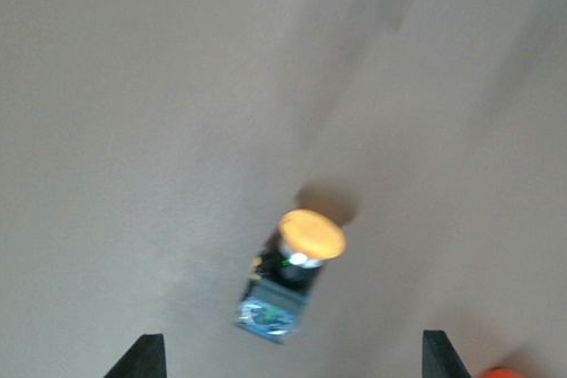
How big is the gap between the gripper tips and the orange-yellow button @ (309, 231)?
Around 8.8 cm, I'd say.

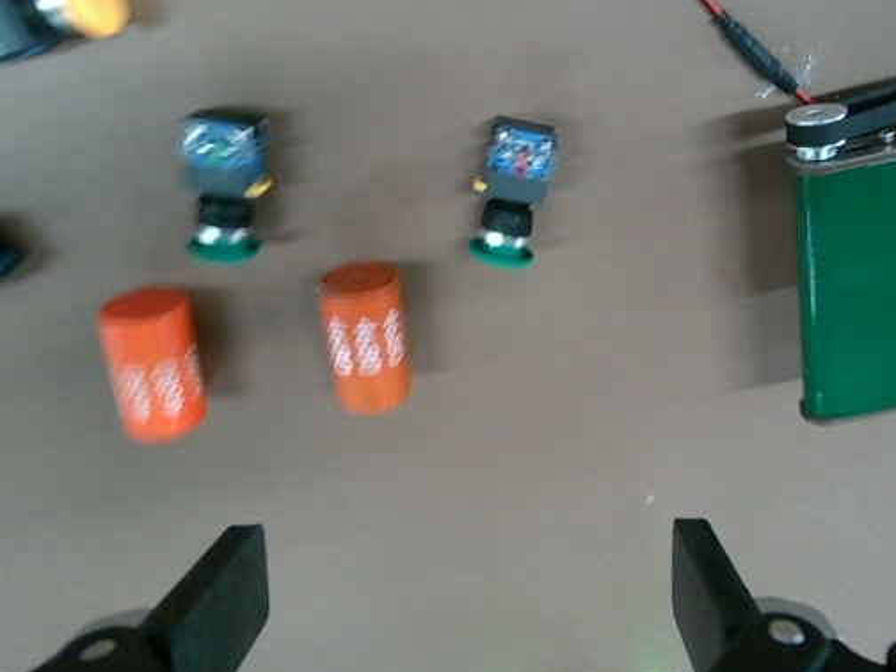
How big is the gap between the gripper tips and the orange cylinder @ (146, 329)?
Around 29.4 cm, I'd say.

